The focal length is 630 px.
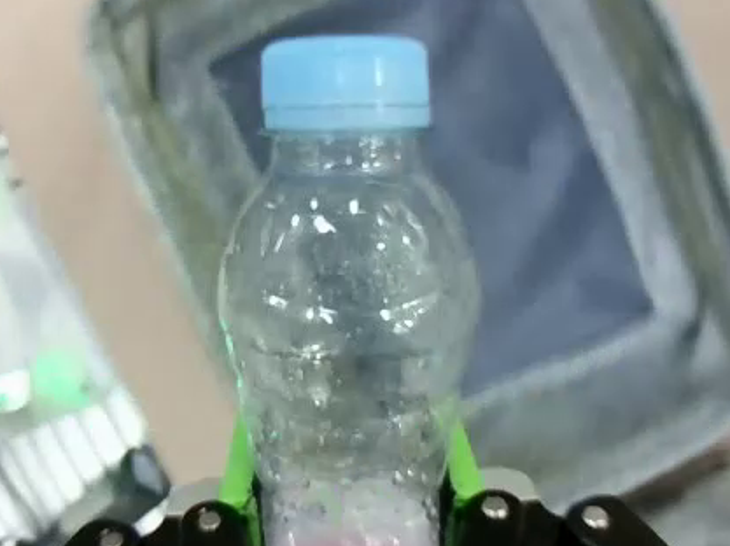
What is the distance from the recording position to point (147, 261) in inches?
13.15

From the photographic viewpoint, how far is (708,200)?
250mm

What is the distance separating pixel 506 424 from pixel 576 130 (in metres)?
0.15

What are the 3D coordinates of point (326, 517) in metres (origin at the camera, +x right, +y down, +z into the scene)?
(-0.007, 0.045, 0.112)

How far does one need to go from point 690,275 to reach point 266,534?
25.9cm

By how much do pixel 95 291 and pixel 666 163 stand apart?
0.999 feet

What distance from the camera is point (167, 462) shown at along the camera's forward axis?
35.0cm

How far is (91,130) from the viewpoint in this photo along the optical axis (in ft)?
1.07

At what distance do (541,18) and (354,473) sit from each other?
25.9 cm

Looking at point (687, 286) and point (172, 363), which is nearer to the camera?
point (687, 286)

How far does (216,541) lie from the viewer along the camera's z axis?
0.10 metres

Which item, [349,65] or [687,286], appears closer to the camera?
[349,65]

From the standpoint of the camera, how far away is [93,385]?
1.614 ft

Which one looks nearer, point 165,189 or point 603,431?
point 165,189

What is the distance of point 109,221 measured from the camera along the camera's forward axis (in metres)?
0.33

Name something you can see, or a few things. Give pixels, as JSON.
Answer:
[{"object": "clear plastic bottle", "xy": [343, 263]}]

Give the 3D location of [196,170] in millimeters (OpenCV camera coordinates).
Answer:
(-83, -51, 310)

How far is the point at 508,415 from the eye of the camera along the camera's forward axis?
32.1 cm
